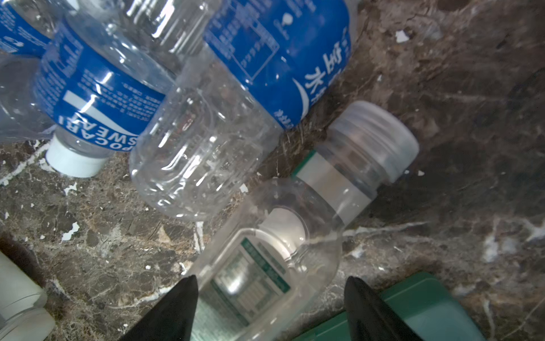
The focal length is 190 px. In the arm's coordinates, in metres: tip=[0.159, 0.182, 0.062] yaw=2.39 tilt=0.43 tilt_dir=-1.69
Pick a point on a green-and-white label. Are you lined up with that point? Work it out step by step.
Green-and-white label: at (266, 266)
Where the gripper would land: (268, 285)
Offset right in the image ≈ 0.001 m
Offset up in the image ≈ 0.015 m
Image right, in the arm's axes = (cos(yaw), sin(yaw)) = (cos(2.39), sin(2.39)) = (-0.731, 0.683)
Image up, in the arm's axes = (-sin(yaw), cos(yaw)) = (-0.683, -0.731)
Move = offset right × image right + offset up × image up = 0.001 × (-0.731, 0.683) + 0.015 × (-0.683, -0.731) = (-0.011, -0.010) m
Target = tip + move = (0.159, 0.182) + (-0.011, -0.010) = (0.148, 0.172) m
Length of the move = √((-0.011)² + (-0.010)²) = 0.015 m
Lined up (within 0.02 m)? 0.015 < 0.02, so yes
